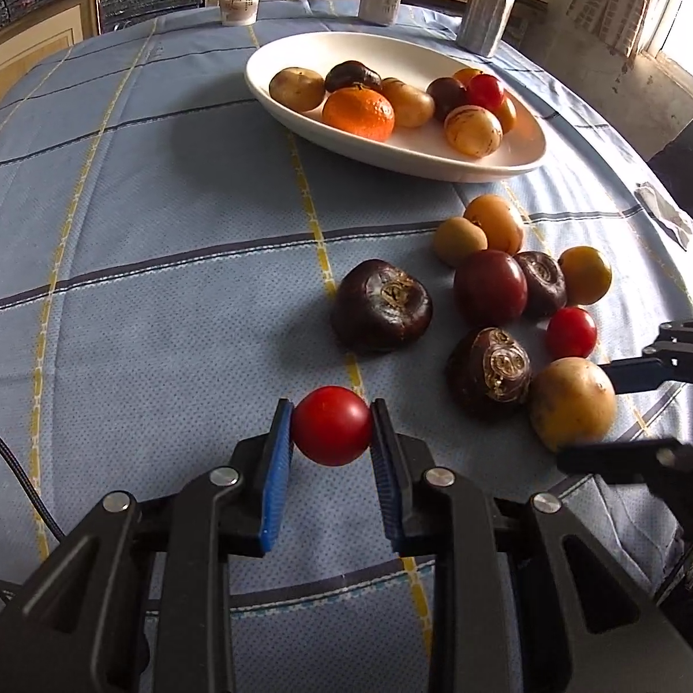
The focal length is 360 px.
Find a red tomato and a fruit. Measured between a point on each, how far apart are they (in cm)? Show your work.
Red tomato: pixel (330, 426), depth ~ 10.6 cm
Fruit: pixel (573, 405), depth ~ 12.0 cm
Gap in the image plane ~ 10.2 cm
Depth gap = 12.0 - 10.6 = 1.4 cm
Distance = sqrt(gap in the image plane**2 + depth gap**2) = sqrt(10.2**2 + 1.4**2) = 10.3 cm
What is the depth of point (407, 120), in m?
0.222
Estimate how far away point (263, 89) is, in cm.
21.1
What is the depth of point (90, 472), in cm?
11.8
